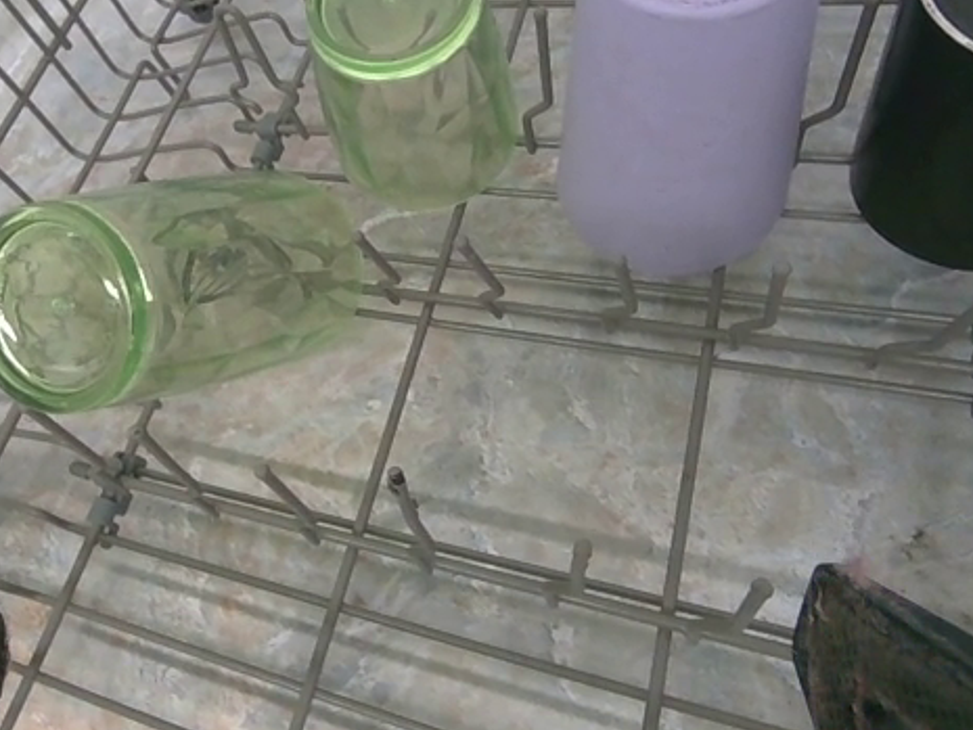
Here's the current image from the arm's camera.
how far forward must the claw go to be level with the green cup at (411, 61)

Roughly 221 millimetres

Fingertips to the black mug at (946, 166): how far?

Roughly 237 millimetres

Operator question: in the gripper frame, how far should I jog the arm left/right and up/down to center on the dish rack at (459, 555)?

Right: 26 millimetres / down: 145 millimetres

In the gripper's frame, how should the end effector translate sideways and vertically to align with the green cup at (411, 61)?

Right: 6 millimetres / up: 28 millimetres

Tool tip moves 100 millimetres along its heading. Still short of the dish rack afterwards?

Yes

